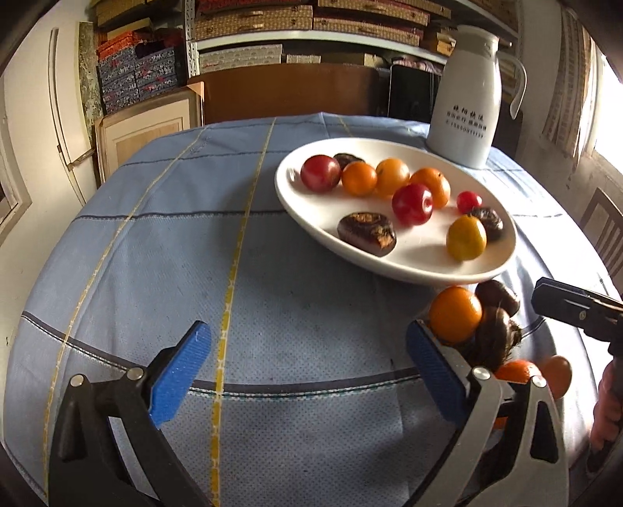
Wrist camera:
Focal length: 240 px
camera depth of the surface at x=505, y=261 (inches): 5.6
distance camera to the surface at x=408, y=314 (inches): 6.1
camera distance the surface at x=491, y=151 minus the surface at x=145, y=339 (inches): 12.3
